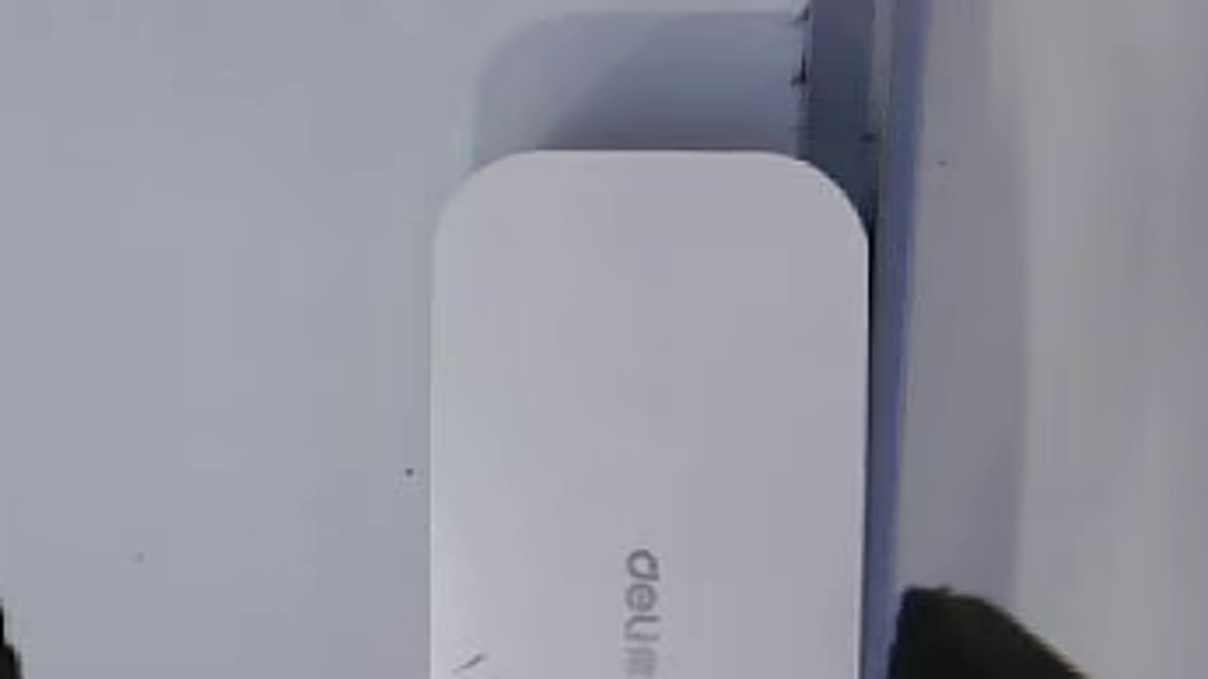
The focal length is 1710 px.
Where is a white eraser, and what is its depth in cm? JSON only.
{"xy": [649, 316], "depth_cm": 24.0}
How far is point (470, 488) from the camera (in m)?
0.24
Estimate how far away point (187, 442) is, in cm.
28.2
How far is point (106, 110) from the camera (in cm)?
27.5
